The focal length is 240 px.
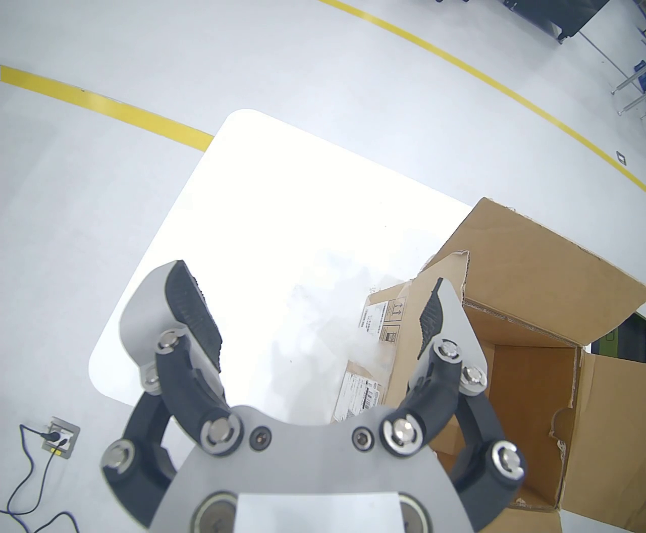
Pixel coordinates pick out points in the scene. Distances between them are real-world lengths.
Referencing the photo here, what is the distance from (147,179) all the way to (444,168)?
157.0 centimetres

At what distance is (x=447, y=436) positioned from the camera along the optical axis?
42.2cm

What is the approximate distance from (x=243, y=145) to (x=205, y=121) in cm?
90.7

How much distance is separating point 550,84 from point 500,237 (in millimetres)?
3013

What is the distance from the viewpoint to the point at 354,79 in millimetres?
1416

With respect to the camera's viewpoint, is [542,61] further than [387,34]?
Yes

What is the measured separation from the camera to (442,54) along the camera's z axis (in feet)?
5.45

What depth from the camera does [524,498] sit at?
0.29 m

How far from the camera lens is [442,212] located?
0.54 m

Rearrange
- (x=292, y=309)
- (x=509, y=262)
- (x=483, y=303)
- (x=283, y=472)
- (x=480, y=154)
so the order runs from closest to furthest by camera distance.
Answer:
(x=283, y=472)
(x=509, y=262)
(x=483, y=303)
(x=292, y=309)
(x=480, y=154)

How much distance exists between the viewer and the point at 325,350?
1.407 ft

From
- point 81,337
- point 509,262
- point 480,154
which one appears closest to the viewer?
point 509,262

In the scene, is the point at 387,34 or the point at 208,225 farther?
the point at 387,34

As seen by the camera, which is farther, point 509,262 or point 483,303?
point 483,303

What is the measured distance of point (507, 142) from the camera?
5.208 feet

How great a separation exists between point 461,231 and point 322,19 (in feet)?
6.64

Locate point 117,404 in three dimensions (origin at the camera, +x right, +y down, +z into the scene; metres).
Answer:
(-0.705, 0.484, 0.817)

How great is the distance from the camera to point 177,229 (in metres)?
0.42

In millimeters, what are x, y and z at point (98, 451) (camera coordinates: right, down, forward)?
(-757, 639, 769)

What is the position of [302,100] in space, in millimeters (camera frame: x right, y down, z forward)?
(-62, -929, 1302)

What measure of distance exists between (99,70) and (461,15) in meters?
2.76

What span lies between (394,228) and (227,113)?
1.15m

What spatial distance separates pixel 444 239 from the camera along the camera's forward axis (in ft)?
1.71
